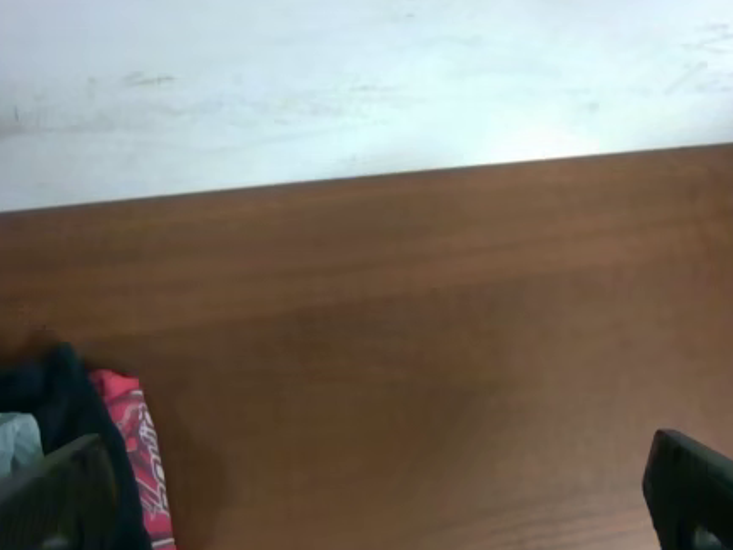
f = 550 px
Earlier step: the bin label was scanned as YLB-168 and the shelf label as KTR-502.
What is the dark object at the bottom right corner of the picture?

A gripper finger

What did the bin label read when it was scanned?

YLB-168

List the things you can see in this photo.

Brown wood-look surface, pale scuffed surface, dark material, red item with white markings, small pale item, gripper fingers

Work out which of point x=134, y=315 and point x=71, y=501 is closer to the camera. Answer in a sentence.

Point x=71, y=501 is nearer the lens.

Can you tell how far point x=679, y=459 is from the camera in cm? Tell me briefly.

About 8.4 centimeters.

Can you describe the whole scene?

A brown, wood-look surface fills most of the view, with a pale, scuffed surface running across the top. At the lower left there is dark material beside something red with white markings, and a bit of something pale. Dark gripper fingers show at the two bottom corners.

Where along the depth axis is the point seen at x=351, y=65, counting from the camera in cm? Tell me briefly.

Close to 47.2 centimeters.

